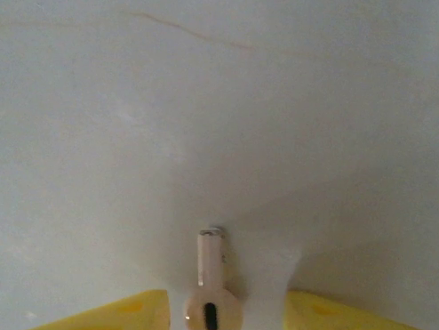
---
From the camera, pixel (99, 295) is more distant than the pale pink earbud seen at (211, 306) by 22 mm.
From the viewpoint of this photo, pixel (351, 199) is 74 mm away.
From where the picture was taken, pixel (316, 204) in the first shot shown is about 77 mm away.
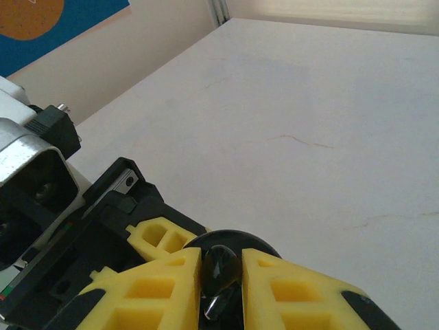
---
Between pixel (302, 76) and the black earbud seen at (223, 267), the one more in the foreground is the black earbud seen at (223, 267).
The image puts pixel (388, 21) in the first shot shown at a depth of 61 mm.
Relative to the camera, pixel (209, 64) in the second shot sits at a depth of 578 mm.
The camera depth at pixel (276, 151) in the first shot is 75 mm.
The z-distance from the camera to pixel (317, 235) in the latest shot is 268 mm.
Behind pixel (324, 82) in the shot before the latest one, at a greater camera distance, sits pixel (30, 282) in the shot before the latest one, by 49 mm.
